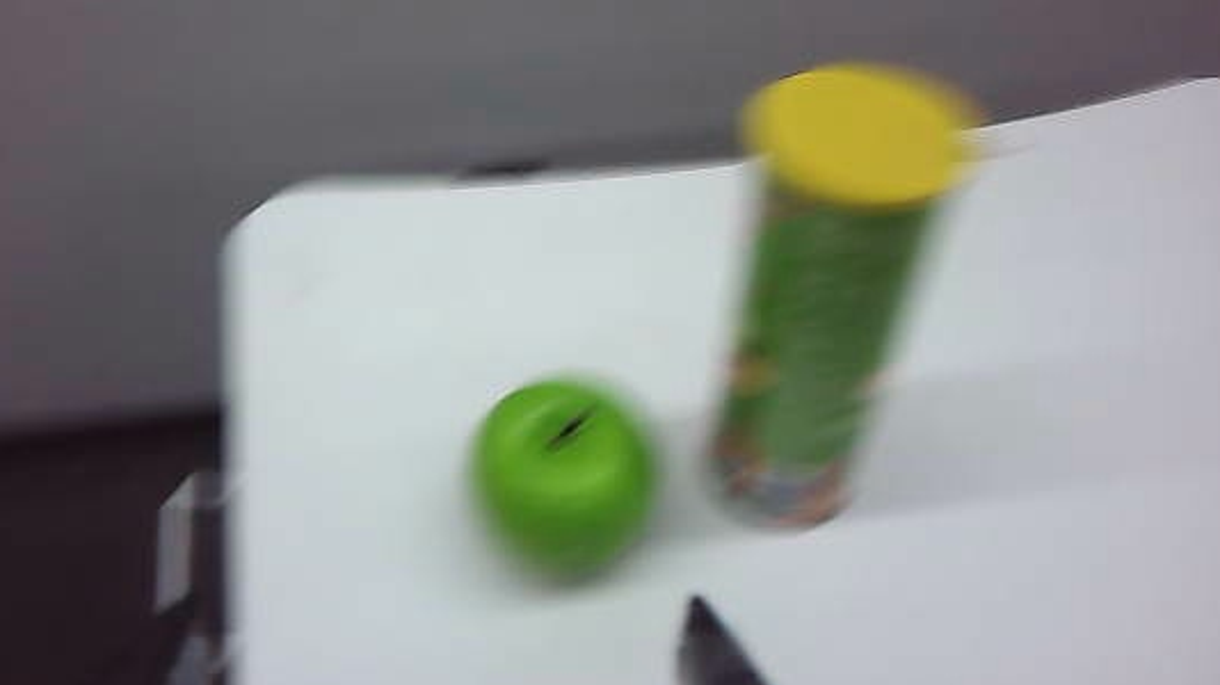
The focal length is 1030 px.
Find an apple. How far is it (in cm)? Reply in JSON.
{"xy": [560, 450], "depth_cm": 42.2}
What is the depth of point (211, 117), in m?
1.001
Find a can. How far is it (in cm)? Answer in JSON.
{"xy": [860, 147], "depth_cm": 34.5}
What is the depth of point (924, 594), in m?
0.447
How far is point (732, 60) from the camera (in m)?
1.068
